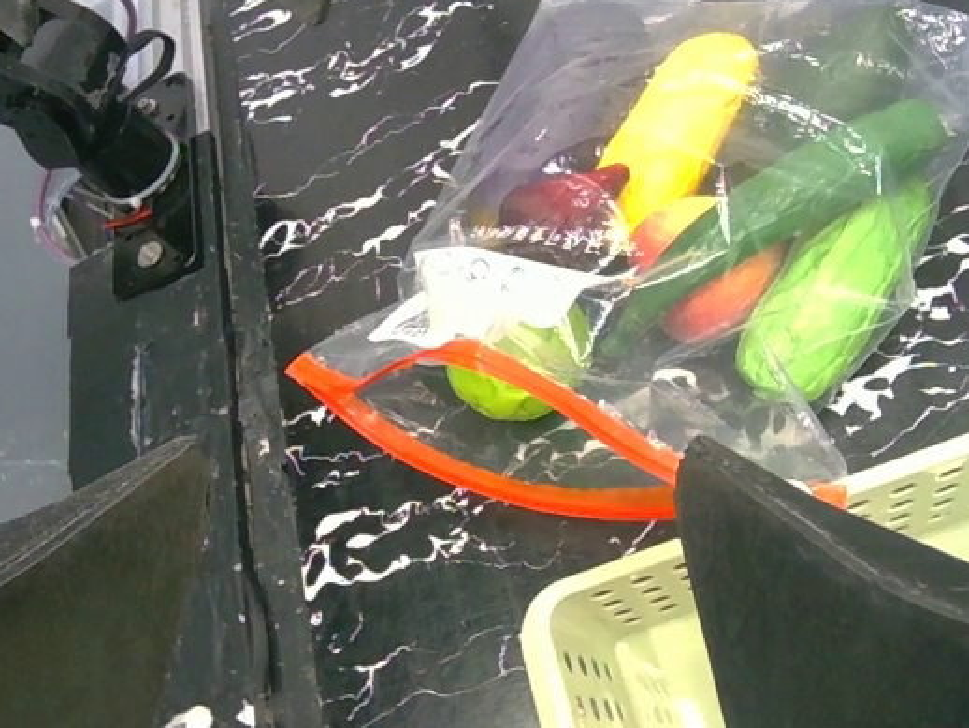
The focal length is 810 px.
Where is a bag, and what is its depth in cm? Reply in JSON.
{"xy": [666, 249], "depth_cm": 32.7}
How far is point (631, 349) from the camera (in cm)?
30.8
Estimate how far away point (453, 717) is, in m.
0.352
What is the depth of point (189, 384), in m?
0.499
